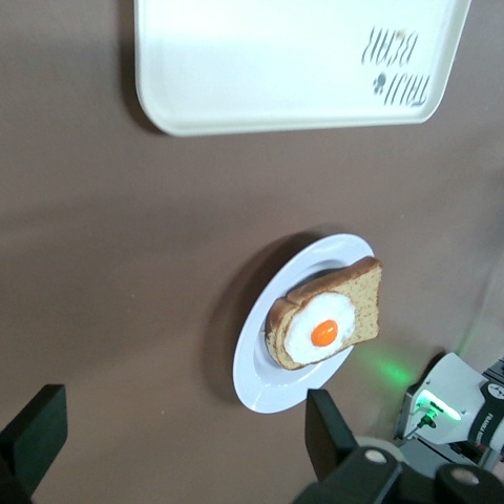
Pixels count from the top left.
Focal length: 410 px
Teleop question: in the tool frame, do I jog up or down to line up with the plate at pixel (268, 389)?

Down

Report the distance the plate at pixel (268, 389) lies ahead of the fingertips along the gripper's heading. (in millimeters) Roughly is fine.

281 mm

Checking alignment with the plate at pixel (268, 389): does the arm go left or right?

Right

